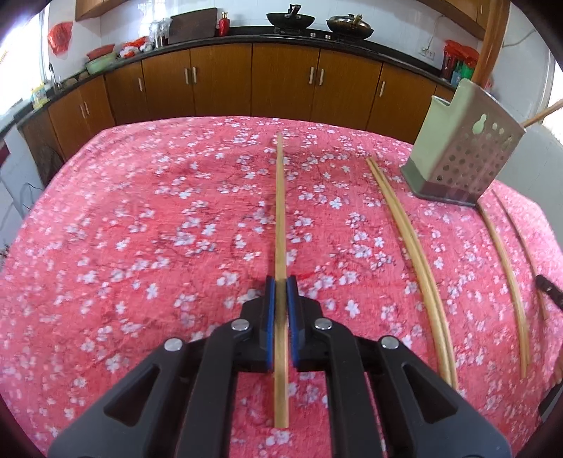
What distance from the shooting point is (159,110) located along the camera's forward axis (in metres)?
1.156

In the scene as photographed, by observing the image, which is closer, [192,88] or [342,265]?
[342,265]

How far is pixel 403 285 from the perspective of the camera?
133mm

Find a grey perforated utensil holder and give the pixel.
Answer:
(461, 155)

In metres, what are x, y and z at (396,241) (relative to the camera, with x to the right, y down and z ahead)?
(0.094, 0.009, 0.157)

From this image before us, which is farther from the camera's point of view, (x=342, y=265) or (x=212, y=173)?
(x=212, y=173)

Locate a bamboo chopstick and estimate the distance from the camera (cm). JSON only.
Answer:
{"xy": [280, 211], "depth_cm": 16.4}

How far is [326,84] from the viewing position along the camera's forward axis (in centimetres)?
103.2

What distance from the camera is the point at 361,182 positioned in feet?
0.660

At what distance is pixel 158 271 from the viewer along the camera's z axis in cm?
12.6

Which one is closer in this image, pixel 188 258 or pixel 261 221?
pixel 188 258

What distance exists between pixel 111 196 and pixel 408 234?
0.276m

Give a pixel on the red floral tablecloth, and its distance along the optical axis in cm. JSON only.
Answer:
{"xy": [141, 229], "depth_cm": 14.5}

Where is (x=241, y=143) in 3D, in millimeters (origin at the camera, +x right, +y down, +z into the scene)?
(-44, -97, 228)

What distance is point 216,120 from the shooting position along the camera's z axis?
27.2cm

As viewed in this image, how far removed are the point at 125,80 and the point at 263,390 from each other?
1754 mm

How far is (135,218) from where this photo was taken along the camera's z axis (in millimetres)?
151

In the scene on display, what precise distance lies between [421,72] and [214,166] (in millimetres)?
1443

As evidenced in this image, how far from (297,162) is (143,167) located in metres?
0.167

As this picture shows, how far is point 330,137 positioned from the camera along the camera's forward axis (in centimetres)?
25.5
